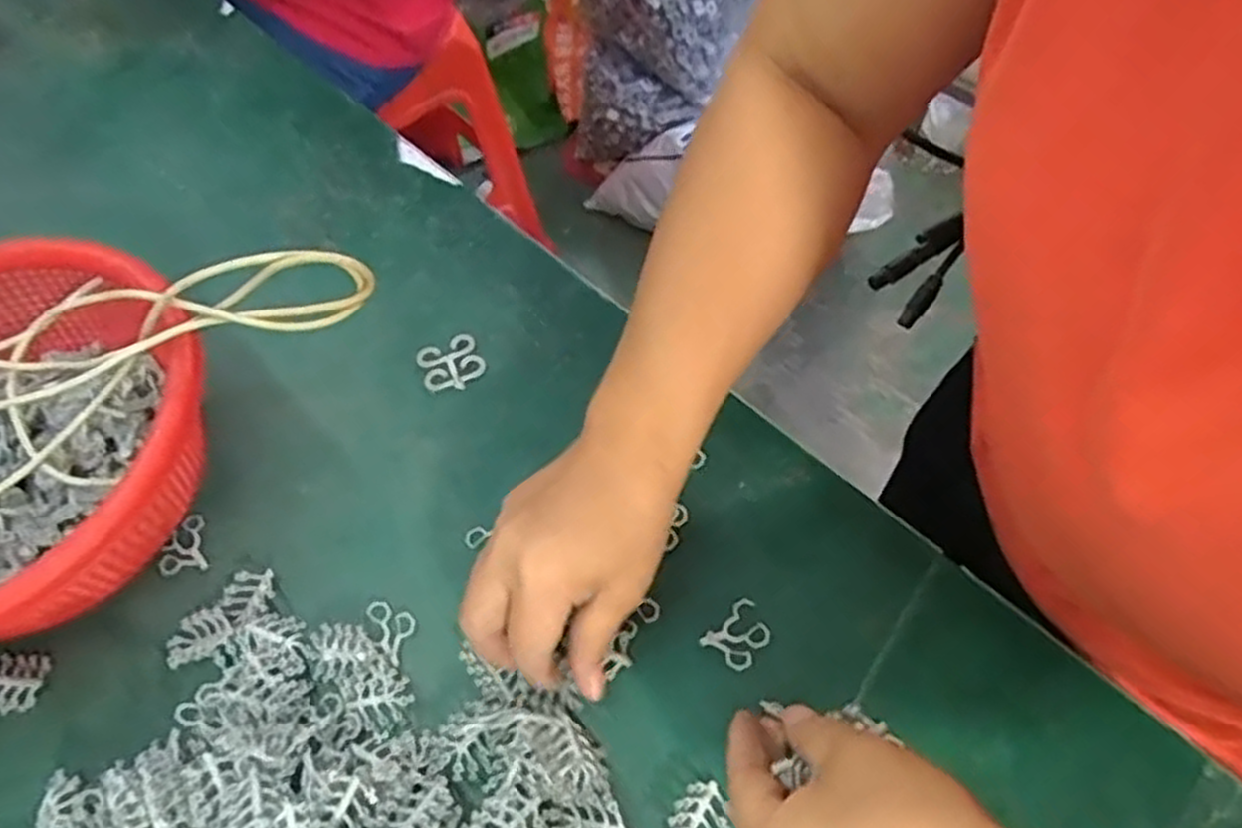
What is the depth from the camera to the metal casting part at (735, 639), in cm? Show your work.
Edge pixels: (752, 599), (705, 648)
Physical size across the line of sight: about 3.4 cm
Apparent size = sqrt((752 - 705)^2 + (648 - 599)^2) = 68 px
Focal length: about 790 px
Depth = focal length * physical size / apparent size = 790 * 3.4 / 68 = 39.5 cm
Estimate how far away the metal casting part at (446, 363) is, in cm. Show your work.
Edge pixels: (423, 384), (485, 360)
Physical size across the line of sight: about 4.1 cm
Apparent size = sqrt((485 - 423)^2 + (384 - 360)^2) = 66 px
Depth = focal length * physical size / apparent size = 790 * 4.1 / 66 = 49.1 cm
